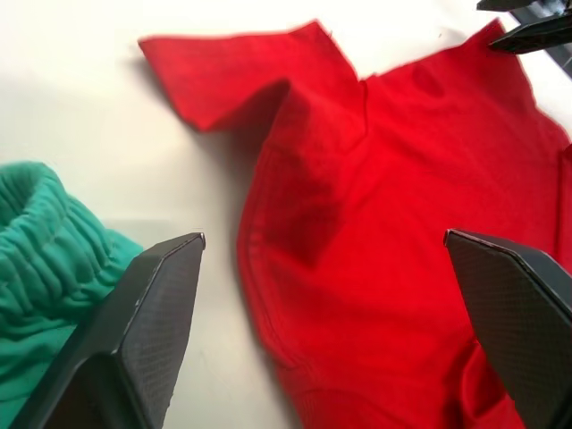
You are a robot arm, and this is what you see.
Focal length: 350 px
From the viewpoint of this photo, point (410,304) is 15 cm away.
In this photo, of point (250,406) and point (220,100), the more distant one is point (220,100).
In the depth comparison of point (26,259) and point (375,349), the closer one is point (26,259).
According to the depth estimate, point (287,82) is 13 cm from the camera.
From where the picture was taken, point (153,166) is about 13 cm away.
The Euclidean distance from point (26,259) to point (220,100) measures 9 cm.
